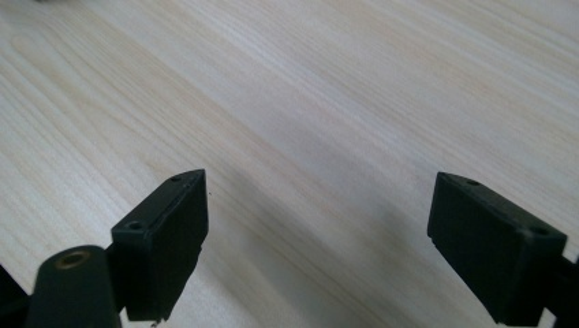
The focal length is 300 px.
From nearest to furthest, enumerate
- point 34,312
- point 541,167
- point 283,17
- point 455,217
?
point 34,312
point 455,217
point 541,167
point 283,17

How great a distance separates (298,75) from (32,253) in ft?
0.444

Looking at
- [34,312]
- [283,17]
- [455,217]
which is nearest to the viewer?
[34,312]

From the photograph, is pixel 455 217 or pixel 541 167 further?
pixel 541 167

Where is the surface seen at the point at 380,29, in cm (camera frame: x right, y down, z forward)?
(4.3, -6.3, 13.9)

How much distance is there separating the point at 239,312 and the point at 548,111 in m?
0.154

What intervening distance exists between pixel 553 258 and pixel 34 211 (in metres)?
0.176

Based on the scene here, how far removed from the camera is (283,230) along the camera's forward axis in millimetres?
120

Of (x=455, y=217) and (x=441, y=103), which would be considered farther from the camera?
(x=441, y=103)

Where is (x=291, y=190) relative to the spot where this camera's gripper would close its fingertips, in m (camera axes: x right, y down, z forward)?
(-0.008, 0.005, 0.012)

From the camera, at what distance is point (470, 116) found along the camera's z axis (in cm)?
12.8

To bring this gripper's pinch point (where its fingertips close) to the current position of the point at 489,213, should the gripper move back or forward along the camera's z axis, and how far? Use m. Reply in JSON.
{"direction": "back", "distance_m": 0.042}

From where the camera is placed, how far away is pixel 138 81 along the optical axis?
13.9 centimetres

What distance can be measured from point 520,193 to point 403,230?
0.051 meters

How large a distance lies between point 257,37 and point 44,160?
0.366ft

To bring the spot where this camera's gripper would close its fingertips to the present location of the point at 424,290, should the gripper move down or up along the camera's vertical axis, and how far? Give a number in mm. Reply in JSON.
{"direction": "down", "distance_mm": 42}

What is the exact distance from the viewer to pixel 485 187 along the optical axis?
0.080 m

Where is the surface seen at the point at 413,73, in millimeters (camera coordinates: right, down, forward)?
(56, -41, 134)

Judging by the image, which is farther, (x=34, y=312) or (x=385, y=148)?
(x=385, y=148)

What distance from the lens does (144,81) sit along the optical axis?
13.9 cm

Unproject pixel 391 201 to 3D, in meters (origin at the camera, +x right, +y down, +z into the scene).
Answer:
(0.042, 0.015, 0.121)

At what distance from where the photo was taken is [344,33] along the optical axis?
14.0 cm

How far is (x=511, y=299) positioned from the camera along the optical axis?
0.214 ft

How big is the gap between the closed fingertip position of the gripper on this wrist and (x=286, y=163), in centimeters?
1.9

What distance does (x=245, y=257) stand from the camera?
118mm

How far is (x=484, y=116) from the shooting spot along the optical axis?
0.128 meters

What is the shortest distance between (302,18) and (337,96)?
0.044 metres
